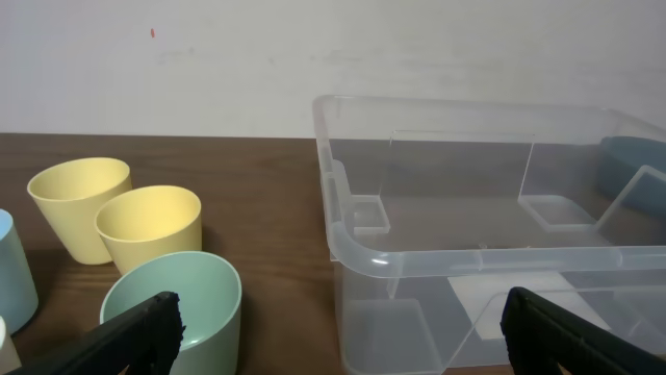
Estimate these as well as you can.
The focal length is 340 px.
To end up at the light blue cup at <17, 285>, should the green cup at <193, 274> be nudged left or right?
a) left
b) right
a) left
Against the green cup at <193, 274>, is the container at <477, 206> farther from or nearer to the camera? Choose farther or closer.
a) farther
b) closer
a) farther
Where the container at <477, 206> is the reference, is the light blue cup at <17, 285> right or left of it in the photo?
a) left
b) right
a) left
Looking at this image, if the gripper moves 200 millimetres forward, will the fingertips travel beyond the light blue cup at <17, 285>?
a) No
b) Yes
b) Yes
